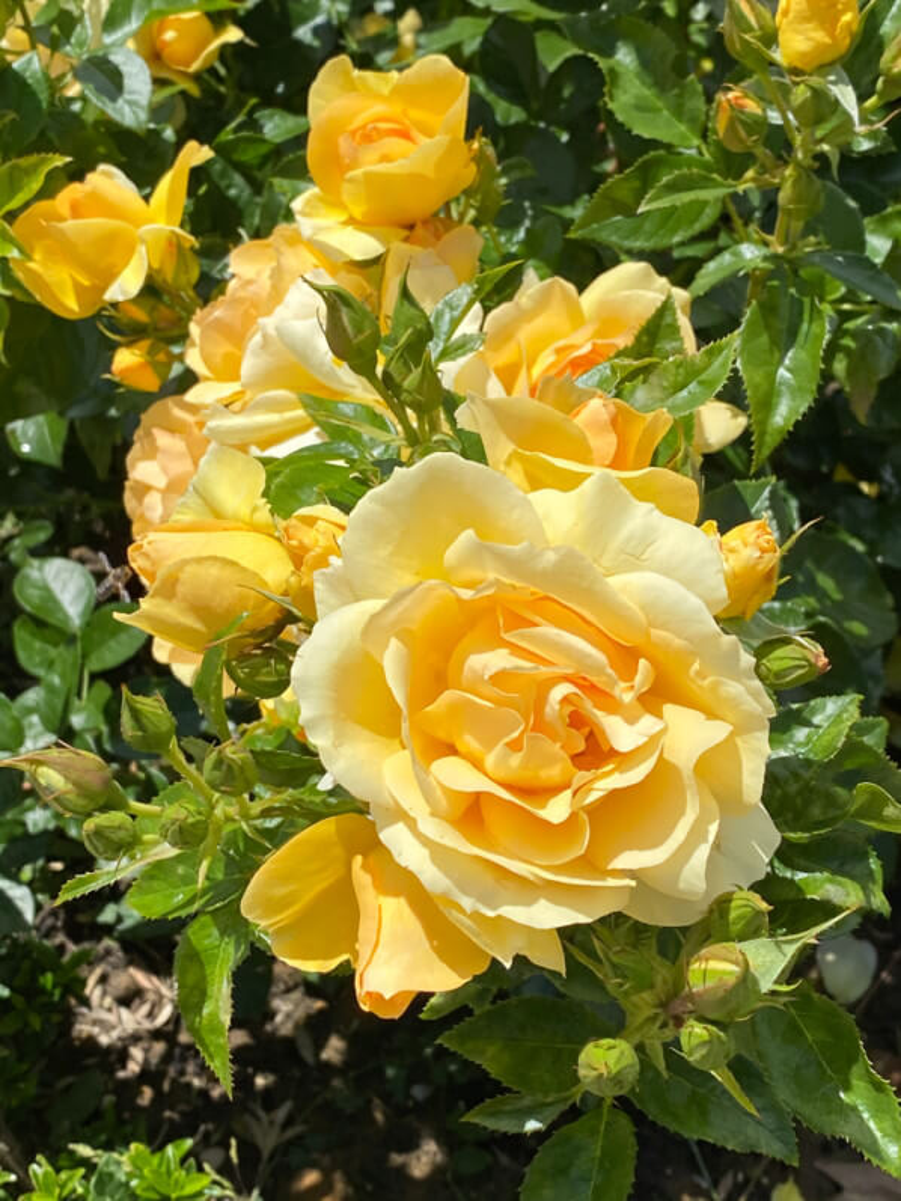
[request] Ignore everything else; how wide is the yellow rose near (537, 702)?
[reply] 8.3 centimeters
[request] Can the hand, opened 2.2 centimeters, get around the small green bud near (350, 327)?
[reply] Yes
[request] How far is the unopened rose bud near (746, 565) to the small green bud near (350, 327)?
[reply] 9.7 centimeters
